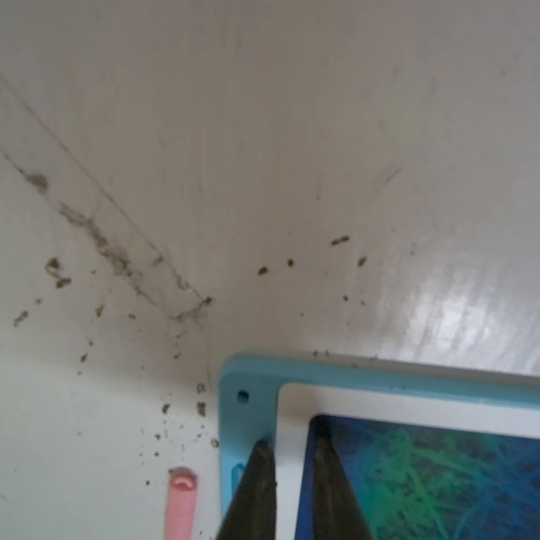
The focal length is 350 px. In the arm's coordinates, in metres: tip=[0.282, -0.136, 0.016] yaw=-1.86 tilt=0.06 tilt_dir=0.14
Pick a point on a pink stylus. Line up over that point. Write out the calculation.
Pink stylus: at (180, 516)
Going straight down, the gripper lands at: (295, 452)
Offset right in the image ≈ -0.039 m
Offset up in the image ≈ -0.036 m
Image right, in the arm's axes = (cos(yaw), sin(yaw)) = (cos(-1.86), sin(-1.86)) = (-0.285, -0.958)
Image up, in the arm's axes = (-sin(yaw), cos(yaw)) = (0.958, -0.285)
Move = offset right × image right + offset up × image up = -0.039 × (-0.285, -0.958) + (-0.036) × (0.958, -0.285) = (-0.023, 0.048) m
Target = tip + move = (0.282, -0.136) + (-0.023, 0.048) = (0.259, -0.088) m
Length of the move = √((-0.023)² + 0.048²) = 0.053 m
Lined up to begin with (within 0.02 m)? 0.053 ≥ 0.02, so no
